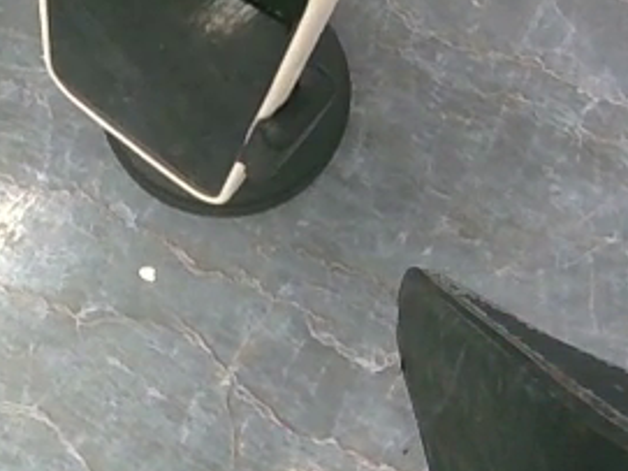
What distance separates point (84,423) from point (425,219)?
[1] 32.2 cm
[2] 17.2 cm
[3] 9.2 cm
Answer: 2
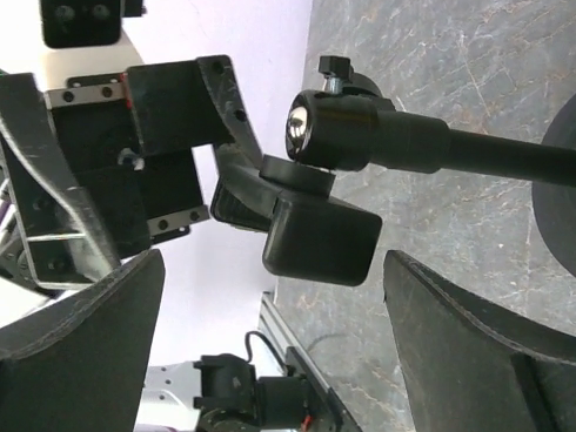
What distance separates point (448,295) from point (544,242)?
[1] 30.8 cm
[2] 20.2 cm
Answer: 2
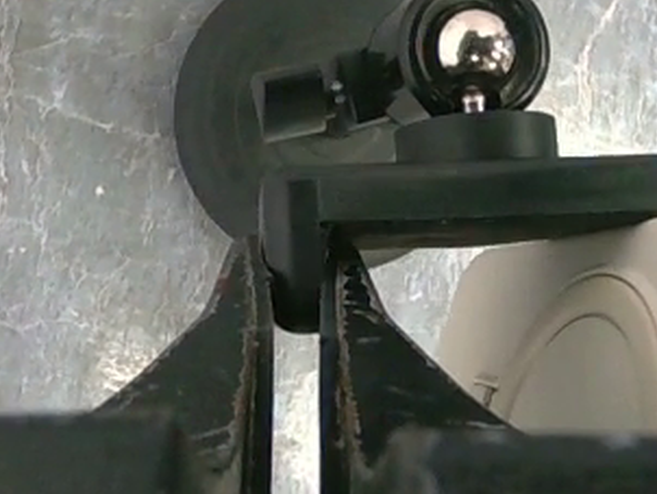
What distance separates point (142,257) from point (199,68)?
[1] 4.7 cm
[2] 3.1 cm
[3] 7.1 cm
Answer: 3
